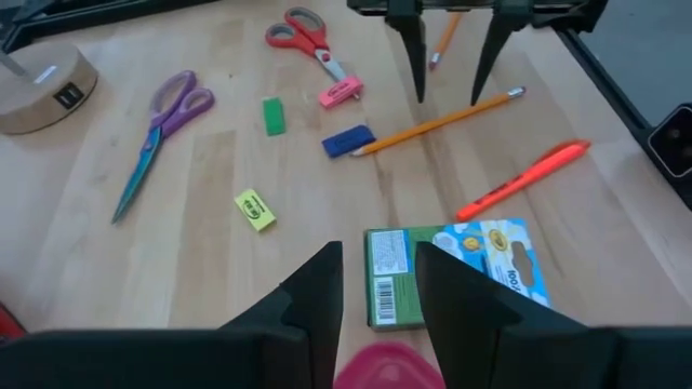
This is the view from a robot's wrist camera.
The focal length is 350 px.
Sharing only one half of the picture, right or left, which half would mostly leave out the purple-teal scissors?

Right.

Which edge of the image, left or right, is the purple-teal scissors closer to than the gripper is?

Left.

Which of the yellow eraser at x=257, y=214 or the blue eraser at x=357, y=136 leaves more empty space between itself and the bottom of the image?

The blue eraser.

